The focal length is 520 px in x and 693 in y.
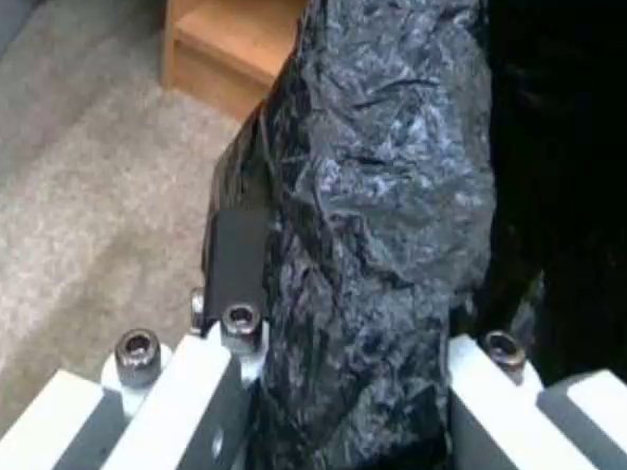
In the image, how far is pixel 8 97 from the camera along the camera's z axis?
52.2cm

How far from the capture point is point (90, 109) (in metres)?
0.551

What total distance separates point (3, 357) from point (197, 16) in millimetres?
377

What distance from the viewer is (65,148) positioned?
502mm

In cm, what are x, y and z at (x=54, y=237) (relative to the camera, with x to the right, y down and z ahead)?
(-22.9, 0.2, 43.2)

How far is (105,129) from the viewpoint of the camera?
53.9cm

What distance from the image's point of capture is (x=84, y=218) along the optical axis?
0.455 metres

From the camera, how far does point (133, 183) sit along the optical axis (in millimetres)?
503

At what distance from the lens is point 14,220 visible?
1.406 feet

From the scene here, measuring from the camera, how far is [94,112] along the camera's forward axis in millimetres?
548

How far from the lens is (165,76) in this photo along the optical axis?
2.006 ft

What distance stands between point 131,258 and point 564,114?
0.354 metres

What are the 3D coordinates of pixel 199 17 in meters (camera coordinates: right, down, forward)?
(-0.138, -0.198, 0.604)

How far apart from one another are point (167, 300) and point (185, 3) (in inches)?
11.50

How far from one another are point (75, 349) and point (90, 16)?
0.431m

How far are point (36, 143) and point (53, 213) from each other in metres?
0.085

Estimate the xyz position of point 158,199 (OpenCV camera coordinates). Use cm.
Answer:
(-15.5, -2.7, 49.9)
